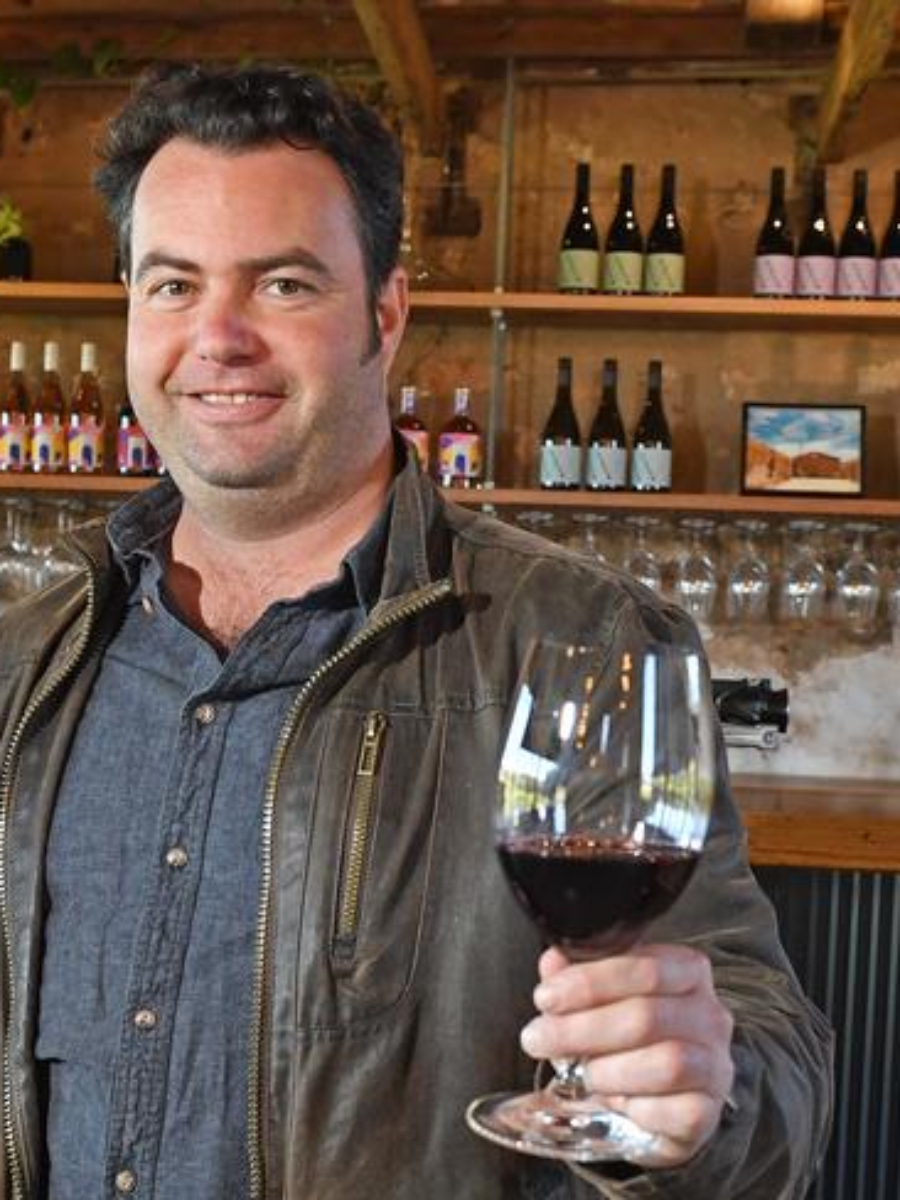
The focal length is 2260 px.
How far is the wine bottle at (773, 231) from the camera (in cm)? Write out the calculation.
Edges: (773, 167), (773, 297)
Actual size: about 28.6 cm
Size in the image = 297 - 167 = 130 px
Depth = focal length * actual size / size in the image = 2260 * 28.6 / 130 = 497.2 cm
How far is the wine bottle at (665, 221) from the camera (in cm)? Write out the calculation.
Edges: (665, 163), (664, 295)
Actual size: about 29.5 cm
Size in the image = sqrt((665 - 664)^2 + (295 - 163)^2) = 132 px
Depth = focal length * actual size / size in the image = 2260 * 29.5 / 132 = 505.1 cm
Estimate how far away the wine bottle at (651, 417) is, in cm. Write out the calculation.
Edges: (651, 360), (651, 492)
Actual size: about 29.4 cm
Size in the image = 492 - 360 = 132 px
Depth = focal length * actual size / size in the image = 2260 * 29.4 / 132 = 503.4 cm
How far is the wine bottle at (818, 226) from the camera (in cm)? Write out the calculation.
Edges: (820, 168), (814, 298)
Actual size: about 28.7 cm
Size in the image = sqrt((820 - 814)^2 + (298 - 168)^2) = 130 px
Depth = focal length * actual size / size in the image = 2260 * 28.7 / 130 = 498.9 cm
